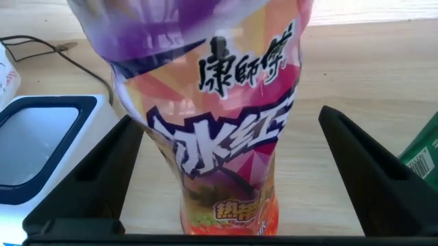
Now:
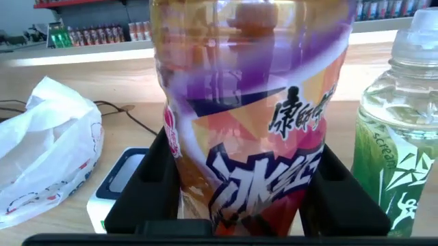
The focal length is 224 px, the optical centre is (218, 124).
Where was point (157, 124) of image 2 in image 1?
[102, 64]
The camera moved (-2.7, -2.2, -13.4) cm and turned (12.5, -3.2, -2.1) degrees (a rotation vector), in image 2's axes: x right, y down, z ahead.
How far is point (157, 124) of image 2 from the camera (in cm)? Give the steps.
In image 1: (102, 64)
Lens distortion: small
Corrected for the turn = (102, 64) rotated by (-12.5, 3.2, 2.1) degrees = (122, 111)
Disparity in x = 122 - 157 = -35 px
Pixels from centre = 122 - 218 = -96 px
Depth = (focal length * move right - pixels from centre * move ahead) / disparity = (224 * (-2.7) - (-96) * (-13.4)) / (-35) = (-604.8 - 1286.4) / (-35) = -1891.2 / (-35) = 54.0 cm
